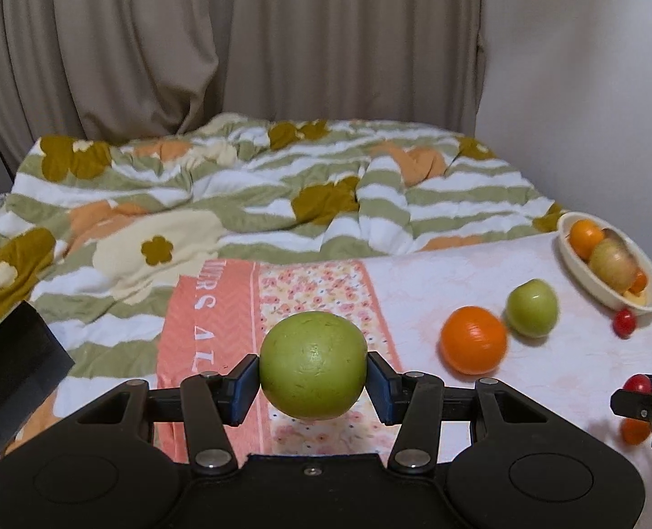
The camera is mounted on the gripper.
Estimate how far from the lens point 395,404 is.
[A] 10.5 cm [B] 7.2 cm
A
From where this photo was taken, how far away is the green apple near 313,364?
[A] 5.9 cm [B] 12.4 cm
B
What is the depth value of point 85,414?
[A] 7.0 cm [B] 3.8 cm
A
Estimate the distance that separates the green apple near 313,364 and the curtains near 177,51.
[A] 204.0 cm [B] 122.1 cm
B
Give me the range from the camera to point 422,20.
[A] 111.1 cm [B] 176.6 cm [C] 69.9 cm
A
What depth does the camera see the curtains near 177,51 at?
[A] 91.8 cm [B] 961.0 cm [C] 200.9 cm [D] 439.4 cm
A
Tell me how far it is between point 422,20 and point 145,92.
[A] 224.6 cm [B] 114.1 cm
B
